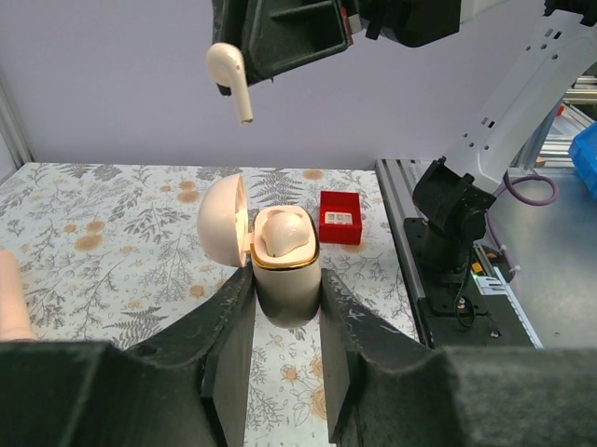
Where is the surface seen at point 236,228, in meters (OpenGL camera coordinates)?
(-0.018, -0.002, -0.119)

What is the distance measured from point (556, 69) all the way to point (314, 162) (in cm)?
48.7

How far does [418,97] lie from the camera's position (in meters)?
0.761

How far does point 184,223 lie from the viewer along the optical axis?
0.651 metres

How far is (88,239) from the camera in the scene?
2.004 feet

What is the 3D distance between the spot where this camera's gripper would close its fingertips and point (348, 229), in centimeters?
46.0

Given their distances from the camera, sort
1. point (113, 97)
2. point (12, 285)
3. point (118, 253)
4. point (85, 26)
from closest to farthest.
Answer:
1. point (12, 285)
2. point (118, 253)
3. point (85, 26)
4. point (113, 97)

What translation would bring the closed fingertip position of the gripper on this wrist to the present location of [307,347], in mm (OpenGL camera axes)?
(15, -125, -317)

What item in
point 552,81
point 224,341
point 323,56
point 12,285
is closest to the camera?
point 224,341

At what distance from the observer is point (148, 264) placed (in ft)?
1.866

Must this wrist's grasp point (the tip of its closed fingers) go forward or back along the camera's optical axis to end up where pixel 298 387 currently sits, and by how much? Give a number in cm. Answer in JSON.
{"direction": "forward", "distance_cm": 27.5}

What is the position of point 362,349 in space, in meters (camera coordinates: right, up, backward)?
(0.012, -0.023, -0.074)

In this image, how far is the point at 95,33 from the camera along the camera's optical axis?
688mm

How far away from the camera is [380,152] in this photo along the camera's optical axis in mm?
829

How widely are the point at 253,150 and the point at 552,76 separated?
540mm

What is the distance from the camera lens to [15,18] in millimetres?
670

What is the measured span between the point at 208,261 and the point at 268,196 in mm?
191

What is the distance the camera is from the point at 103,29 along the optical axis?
685 millimetres

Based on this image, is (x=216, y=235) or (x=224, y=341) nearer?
(x=224, y=341)

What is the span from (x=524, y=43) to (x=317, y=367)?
0.658 m

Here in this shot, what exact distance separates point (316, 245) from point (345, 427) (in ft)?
0.219

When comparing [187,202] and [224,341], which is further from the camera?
[187,202]

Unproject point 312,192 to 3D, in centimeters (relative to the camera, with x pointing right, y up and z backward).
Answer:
(2.6, 5.7, -73.1)

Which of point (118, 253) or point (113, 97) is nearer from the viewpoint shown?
point (118, 253)

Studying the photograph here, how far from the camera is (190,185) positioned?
742 millimetres

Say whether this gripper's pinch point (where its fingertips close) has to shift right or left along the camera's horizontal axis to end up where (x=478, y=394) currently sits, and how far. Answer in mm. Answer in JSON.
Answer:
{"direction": "right", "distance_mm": 19}

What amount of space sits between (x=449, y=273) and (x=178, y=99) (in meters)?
0.568
